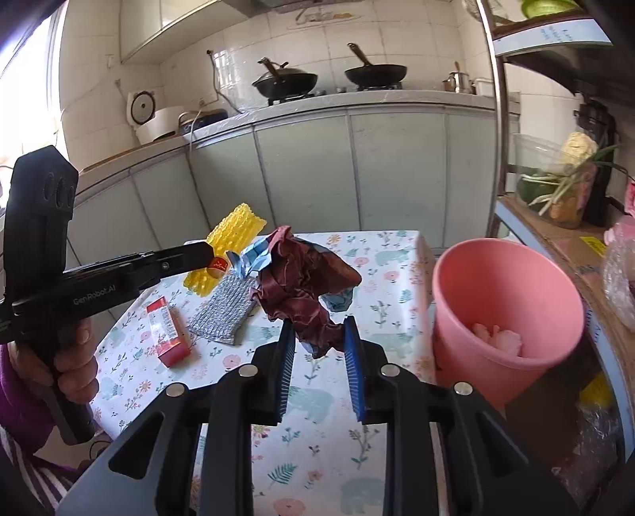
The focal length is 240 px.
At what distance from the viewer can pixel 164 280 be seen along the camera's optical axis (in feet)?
1.44

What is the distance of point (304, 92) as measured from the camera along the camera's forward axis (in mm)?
1004

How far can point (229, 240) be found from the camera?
0.17 metres

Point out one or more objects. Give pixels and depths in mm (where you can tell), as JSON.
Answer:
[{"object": "pink bin", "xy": [504, 310], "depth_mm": 325}, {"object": "silver mesh sleeve", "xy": [228, 312]}]

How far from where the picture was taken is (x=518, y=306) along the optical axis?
30.0 centimetres

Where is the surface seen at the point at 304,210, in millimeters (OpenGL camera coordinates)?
(-64, 231, -1085)

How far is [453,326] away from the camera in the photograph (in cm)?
21.2

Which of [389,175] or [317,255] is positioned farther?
[389,175]

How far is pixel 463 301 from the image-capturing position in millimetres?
339

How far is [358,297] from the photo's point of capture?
12.76 inches

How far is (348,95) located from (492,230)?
0.69m

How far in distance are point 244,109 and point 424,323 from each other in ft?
5.41

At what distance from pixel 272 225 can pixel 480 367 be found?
107.3 centimetres

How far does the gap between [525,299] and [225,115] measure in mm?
1473

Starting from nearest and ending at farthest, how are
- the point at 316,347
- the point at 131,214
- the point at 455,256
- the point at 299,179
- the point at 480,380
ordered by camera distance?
the point at 316,347
the point at 480,380
the point at 455,256
the point at 131,214
the point at 299,179

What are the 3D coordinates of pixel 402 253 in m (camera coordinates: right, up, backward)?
(0.135, 0.014, -0.377)

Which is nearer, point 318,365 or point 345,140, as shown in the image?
point 318,365

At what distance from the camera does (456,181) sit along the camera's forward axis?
2.899ft
